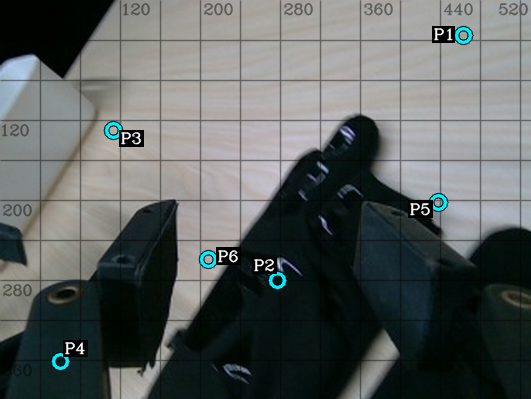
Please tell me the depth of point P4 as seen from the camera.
4.9 cm
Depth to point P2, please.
19.9 cm
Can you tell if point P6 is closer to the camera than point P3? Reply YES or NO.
YES
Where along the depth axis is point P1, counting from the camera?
22.1 cm
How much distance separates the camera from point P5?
18.6 cm
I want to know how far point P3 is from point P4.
42.0 cm
